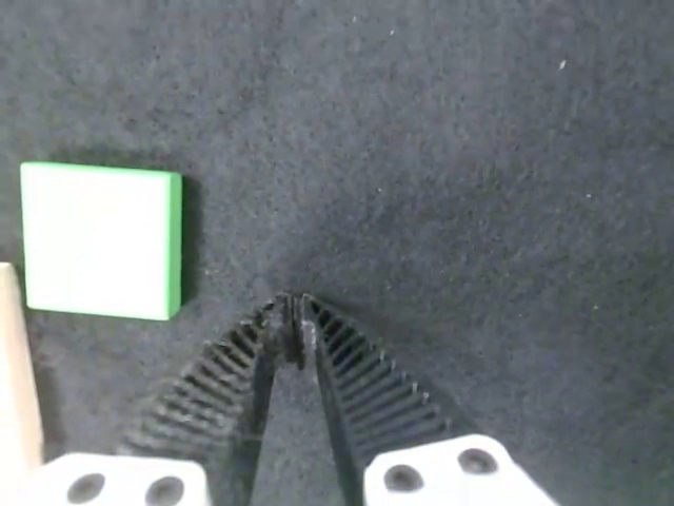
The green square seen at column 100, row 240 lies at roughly 11.4 cm from the camera.
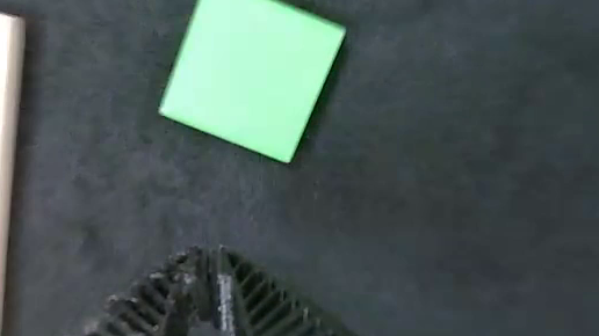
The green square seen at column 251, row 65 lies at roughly 13.2 cm from the camera.
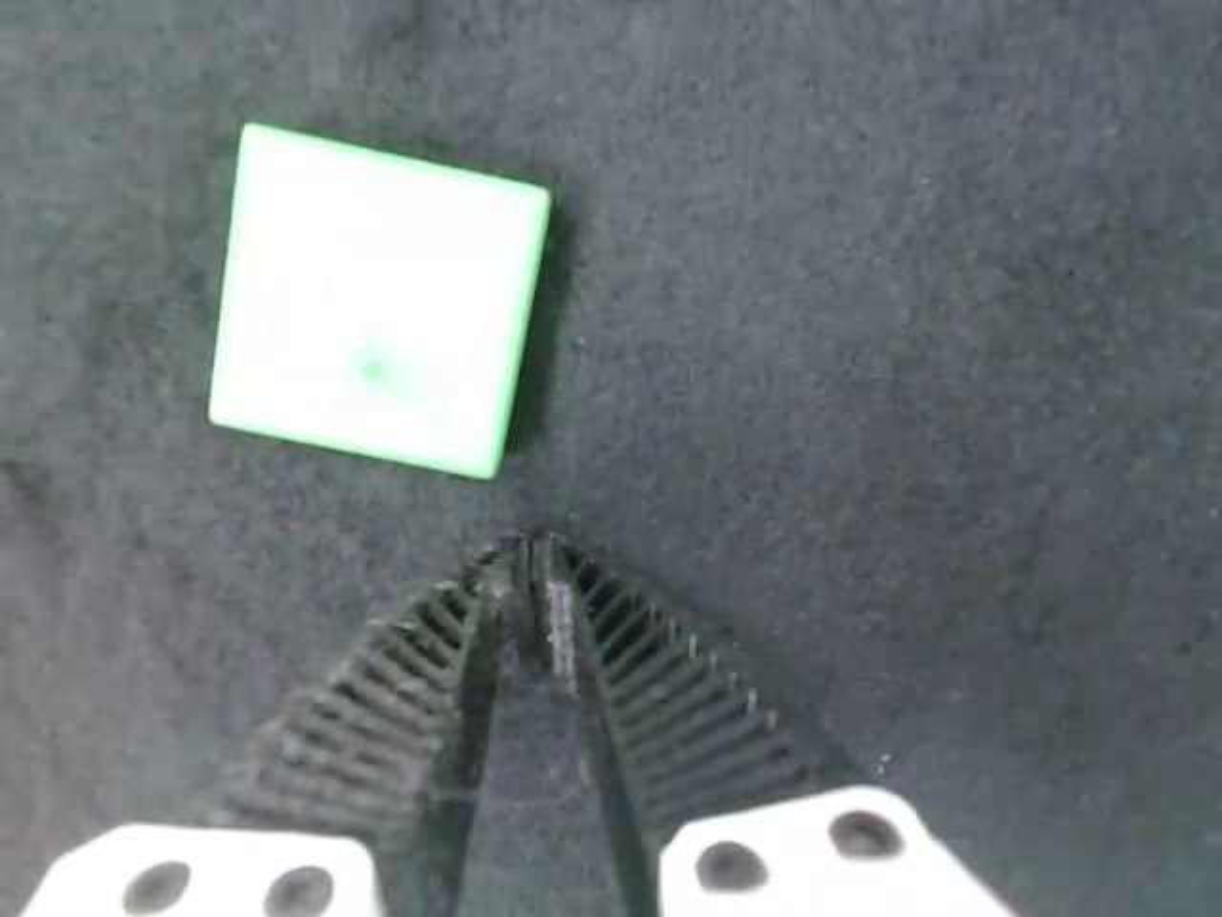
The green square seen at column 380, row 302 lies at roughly 10.3 cm from the camera.
